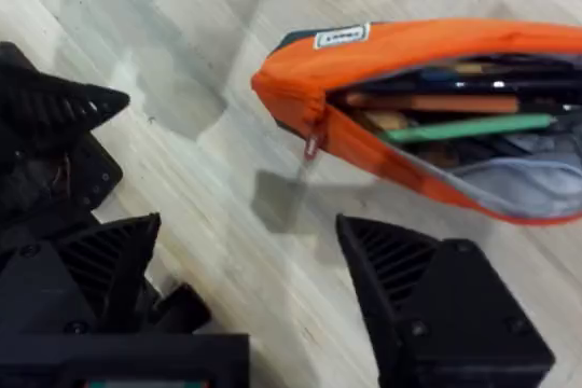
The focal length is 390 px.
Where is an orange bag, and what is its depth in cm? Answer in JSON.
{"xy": [321, 60], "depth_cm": 24.7}
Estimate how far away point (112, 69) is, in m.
0.397
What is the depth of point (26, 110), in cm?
21.2
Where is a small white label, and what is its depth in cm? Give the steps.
Pixel: (352, 33)
Edge pixels: (315, 41), (369, 31)
Size in pixels = √((369 - 315)² + (41 - 31)²) = 55 px
Physical size ≈ 3.6 cm
Distance = focal length · physical size / size in pixels = 390 · 3.6 / 55 = 25.5 cm
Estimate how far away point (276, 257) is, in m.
0.379
